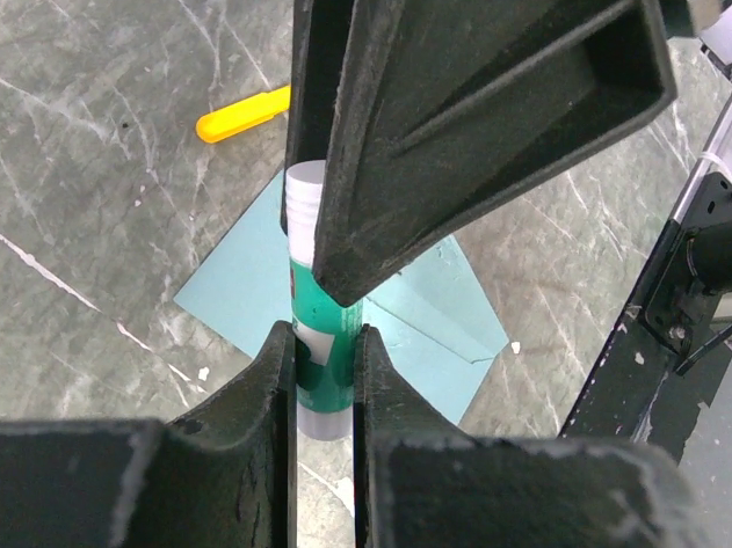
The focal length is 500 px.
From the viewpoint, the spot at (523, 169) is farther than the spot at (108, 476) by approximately 0.07 m.
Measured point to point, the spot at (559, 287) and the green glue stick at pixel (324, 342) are 0.36 m apart.
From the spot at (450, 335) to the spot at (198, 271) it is 0.19 m.
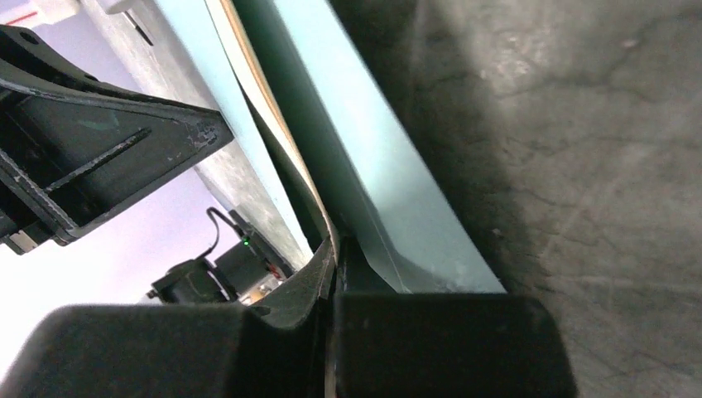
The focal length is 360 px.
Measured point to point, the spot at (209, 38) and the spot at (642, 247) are 0.14 m apart.
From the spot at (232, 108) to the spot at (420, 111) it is 0.12 m.
